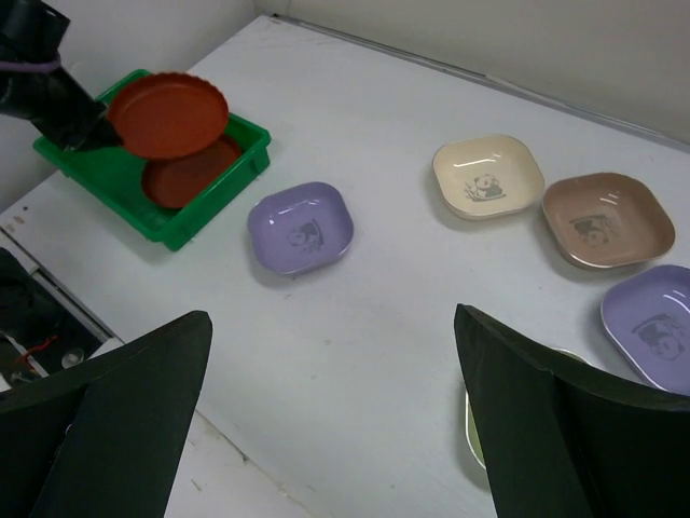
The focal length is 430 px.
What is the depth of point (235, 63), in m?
0.89
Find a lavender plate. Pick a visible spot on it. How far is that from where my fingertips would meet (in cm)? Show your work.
Where the fingertips would meet: pixel (332, 317), depth ≈ 14.9 cm
Lavender plate: pixel (300, 226), depth ≈ 63.6 cm
Ahead = object depth - fingertip depth = 63.6 - 14.9 = 48.7 cm
Right of the fingertips ≈ -6.4 cm
Down from the fingertips ≈ -7.3 cm
Straight-line distance = √(ahead² + right² + down²) = √(48.7² + (-6.4)² + (-7.3)²) = 49.7 cm
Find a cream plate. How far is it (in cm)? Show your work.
Location: (490, 177)
Edge pixels: (440, 185), (538, 167)
Span in pixels = √((538 - 440)² + (185 - 167)²) = 100 px
Real span ≈ 14.5 cm
Depth = focal length · real span / span in pixels = 430 · 14.5 / 100 = 62.4 cm
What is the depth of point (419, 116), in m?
0.73
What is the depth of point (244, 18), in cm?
101.8
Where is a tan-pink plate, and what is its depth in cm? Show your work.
Location: (607, 220)
Edge pixels: (552, 230), (662, 208)
Span in pixels = √((662 - 552)² + (230 - 208)²) = 112 px
Real span ≈ 14.1 cm
Depth = focal length · real span / span in pixels = 430 · 14.1 / 112 = 54.1 cm
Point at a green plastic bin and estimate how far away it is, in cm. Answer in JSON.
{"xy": [109, 173], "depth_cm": 75.0}
